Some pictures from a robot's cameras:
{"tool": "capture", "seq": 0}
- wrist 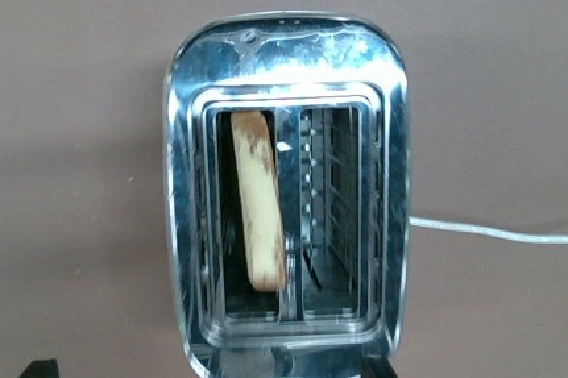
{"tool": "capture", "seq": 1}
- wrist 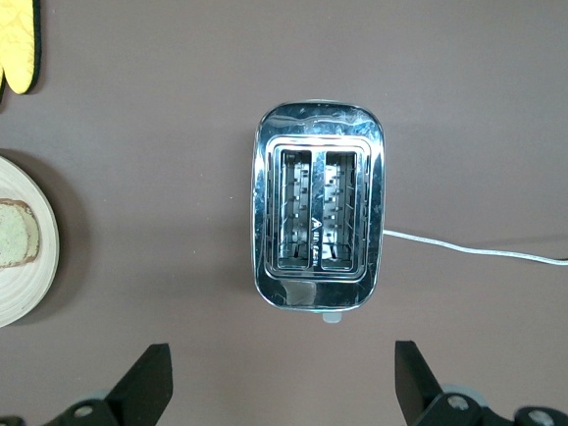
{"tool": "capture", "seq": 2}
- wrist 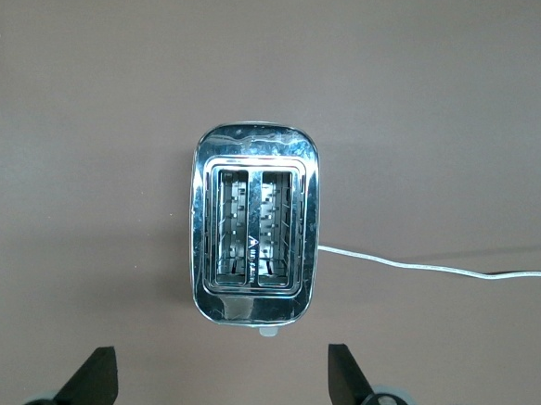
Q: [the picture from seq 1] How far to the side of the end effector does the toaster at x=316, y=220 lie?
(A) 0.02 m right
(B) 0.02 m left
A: A
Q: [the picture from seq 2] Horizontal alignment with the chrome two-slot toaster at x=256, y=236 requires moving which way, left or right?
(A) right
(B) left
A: A
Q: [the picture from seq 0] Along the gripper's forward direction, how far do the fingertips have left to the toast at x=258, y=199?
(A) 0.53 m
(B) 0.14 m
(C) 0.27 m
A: B
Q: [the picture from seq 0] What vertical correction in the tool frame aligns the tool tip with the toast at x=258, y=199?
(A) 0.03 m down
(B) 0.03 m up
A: B
